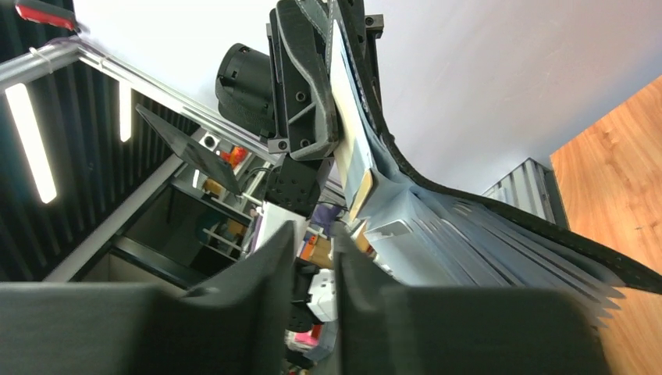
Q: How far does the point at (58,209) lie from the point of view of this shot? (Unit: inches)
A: Somewhere near 118.2 inches.
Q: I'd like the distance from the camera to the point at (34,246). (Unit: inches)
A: 115.8 inches or so.
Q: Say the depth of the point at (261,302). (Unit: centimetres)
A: About 8.9 centimetres from the camera.
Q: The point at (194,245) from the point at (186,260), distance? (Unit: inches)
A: ~10.1 inches
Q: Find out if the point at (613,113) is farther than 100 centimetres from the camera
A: no
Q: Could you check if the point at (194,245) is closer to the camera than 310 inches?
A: yes
